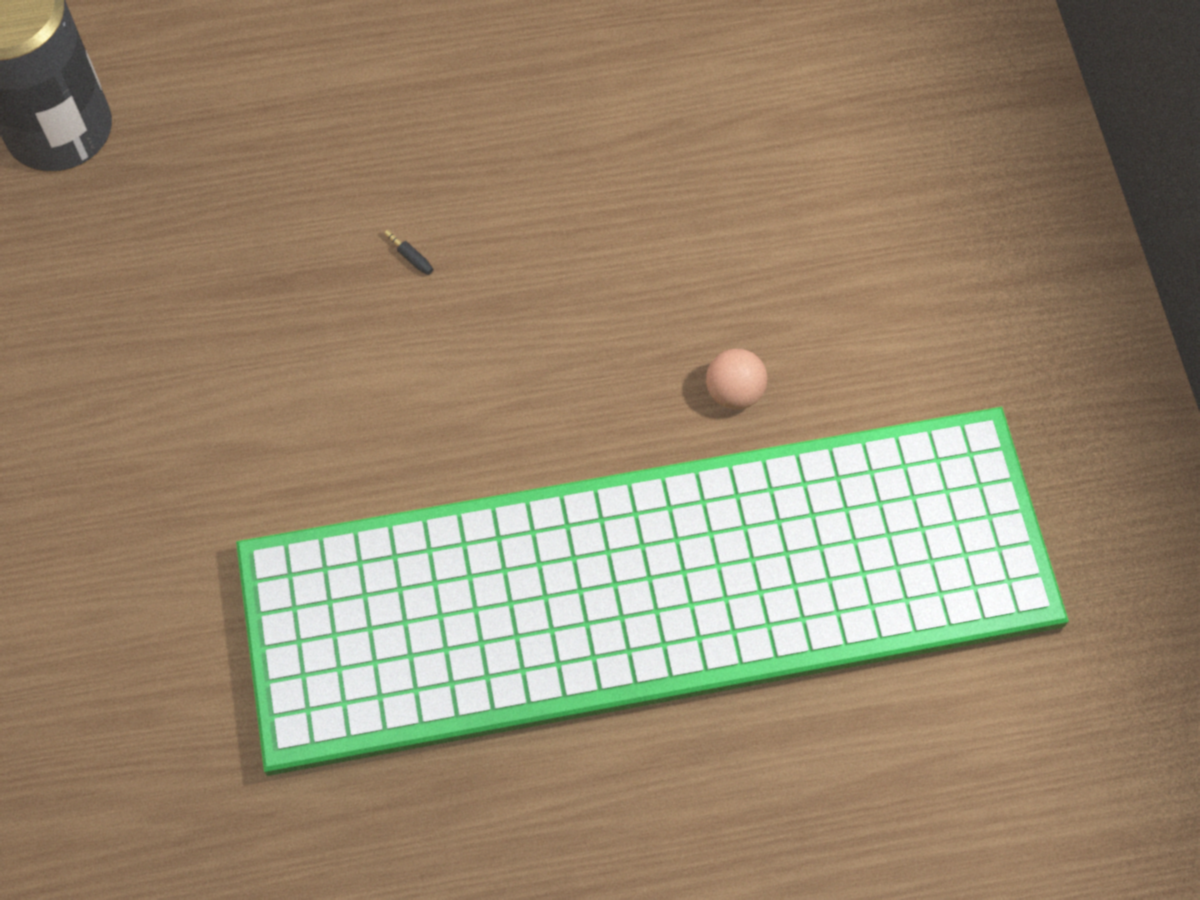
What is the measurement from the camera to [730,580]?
38.96 inches

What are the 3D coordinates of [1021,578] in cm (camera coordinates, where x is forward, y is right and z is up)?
(99.4, 22.8, -7.0)

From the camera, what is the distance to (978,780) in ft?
3.161

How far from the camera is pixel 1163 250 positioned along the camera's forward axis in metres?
1.063

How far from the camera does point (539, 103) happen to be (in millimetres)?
1133

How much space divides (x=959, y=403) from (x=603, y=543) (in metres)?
0.225

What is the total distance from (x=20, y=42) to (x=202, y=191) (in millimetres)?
146

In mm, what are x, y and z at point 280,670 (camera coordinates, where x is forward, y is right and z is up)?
(968, -168, -116)

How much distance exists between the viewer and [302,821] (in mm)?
953

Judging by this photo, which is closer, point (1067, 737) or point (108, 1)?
point (1067, 737)

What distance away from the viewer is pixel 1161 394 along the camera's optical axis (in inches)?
41.54

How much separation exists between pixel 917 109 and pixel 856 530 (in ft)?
0.955

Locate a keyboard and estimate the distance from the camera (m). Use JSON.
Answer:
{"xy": [641, 589], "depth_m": 0.987}

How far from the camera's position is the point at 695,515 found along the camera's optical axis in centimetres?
100.5

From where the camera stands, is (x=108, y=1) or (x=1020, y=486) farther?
(x=108, y=1)

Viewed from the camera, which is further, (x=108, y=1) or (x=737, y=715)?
(x=108, y=1)

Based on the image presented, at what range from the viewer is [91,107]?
42.55 inches

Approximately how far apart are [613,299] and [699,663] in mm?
232
